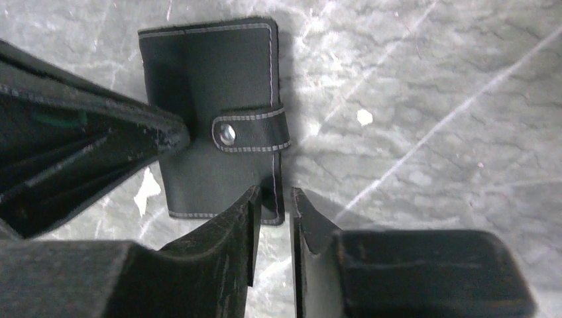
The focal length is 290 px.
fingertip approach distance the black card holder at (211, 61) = 4 cm
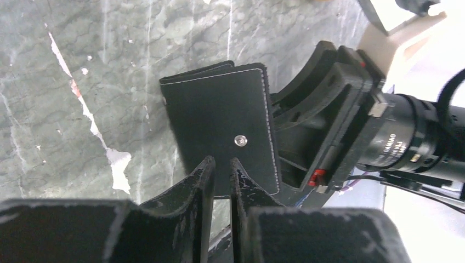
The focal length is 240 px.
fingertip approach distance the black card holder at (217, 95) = 4 cm
